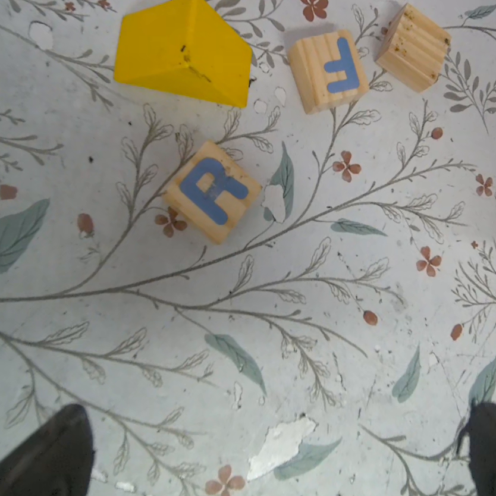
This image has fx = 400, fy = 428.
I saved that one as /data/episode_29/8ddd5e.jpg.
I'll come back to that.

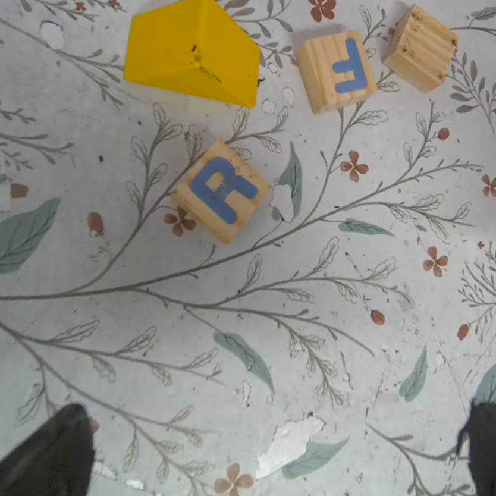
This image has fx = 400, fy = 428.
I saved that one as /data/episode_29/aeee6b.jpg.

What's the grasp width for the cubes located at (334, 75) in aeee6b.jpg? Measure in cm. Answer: 3.2 centimeters.
